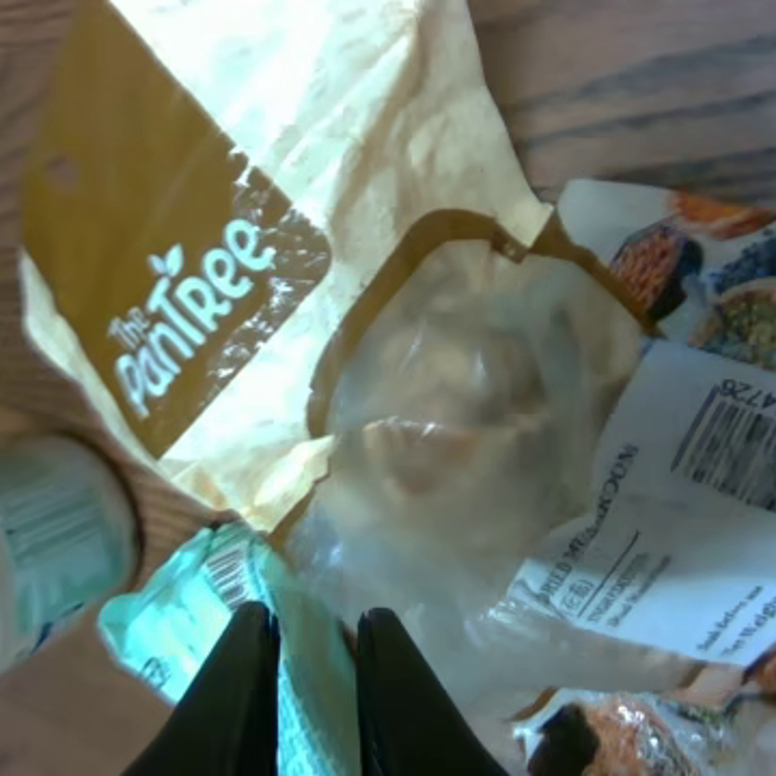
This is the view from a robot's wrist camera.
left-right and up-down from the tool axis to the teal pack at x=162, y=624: left 52 mm; down 79 mm
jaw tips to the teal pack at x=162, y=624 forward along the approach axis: 87 mm
